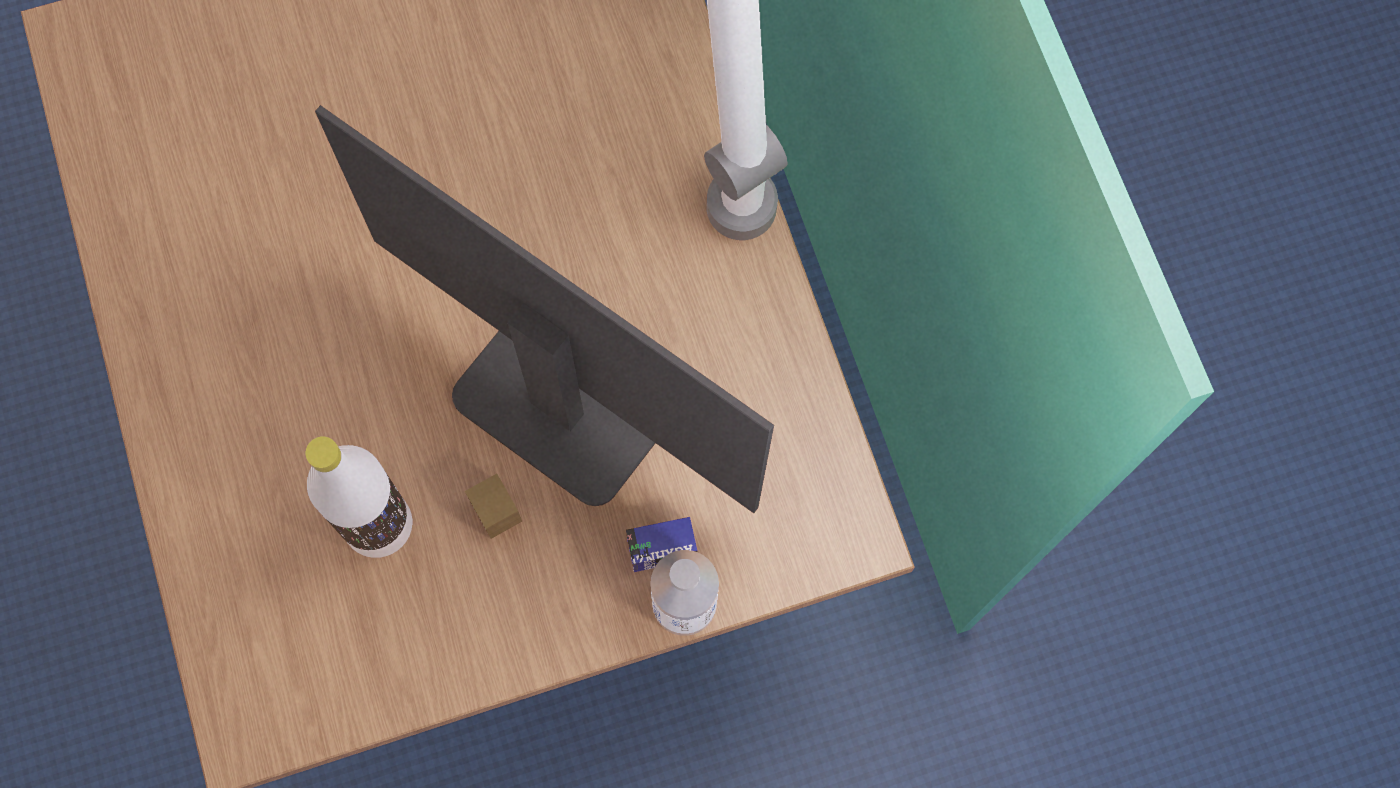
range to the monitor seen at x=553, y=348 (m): 1.6
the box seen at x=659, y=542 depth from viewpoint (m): 1.8
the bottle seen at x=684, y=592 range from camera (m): 1.7
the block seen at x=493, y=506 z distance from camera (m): 1.8
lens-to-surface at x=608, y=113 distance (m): 2.0
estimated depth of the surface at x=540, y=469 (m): 1.9
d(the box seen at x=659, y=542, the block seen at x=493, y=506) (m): 0.2
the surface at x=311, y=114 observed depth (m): 2.0
